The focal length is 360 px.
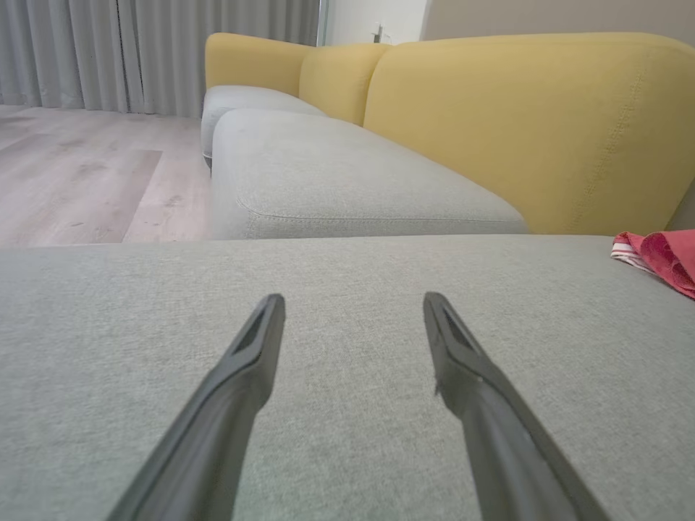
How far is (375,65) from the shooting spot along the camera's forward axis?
4.803 ft

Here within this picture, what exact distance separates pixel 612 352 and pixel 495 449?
0.685 ft

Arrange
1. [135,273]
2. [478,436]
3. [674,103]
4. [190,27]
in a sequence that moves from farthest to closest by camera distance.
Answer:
[190,27], [674,103], [135,273], [478,436]

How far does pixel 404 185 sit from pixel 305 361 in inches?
19.42

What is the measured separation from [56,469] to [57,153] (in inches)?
83.61

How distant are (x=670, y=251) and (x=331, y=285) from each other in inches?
13.59

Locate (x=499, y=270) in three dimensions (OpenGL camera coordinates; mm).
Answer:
(132, -9, -305)

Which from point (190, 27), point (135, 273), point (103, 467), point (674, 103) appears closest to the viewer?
point (103, 467)

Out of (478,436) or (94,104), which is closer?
(478,436)

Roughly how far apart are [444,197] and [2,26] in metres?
3.55

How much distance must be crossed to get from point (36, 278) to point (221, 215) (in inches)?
14.06

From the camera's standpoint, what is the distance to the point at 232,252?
0.29 metres

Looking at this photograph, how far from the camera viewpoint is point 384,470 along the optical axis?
0.432 ft

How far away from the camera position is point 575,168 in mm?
633

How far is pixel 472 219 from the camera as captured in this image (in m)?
0.60

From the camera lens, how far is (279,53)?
235.2 centimetres

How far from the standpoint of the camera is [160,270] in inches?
9.78

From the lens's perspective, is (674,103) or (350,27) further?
(350,27)

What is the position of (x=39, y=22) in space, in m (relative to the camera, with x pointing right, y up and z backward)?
(-2.209, 1.716, -2.492)

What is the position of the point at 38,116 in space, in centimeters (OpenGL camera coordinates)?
(-208.9, 97.3, -236.5)

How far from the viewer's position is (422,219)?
56.3 centimetres

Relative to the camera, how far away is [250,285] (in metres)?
0.24

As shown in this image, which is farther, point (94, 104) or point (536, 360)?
point (94, 104)
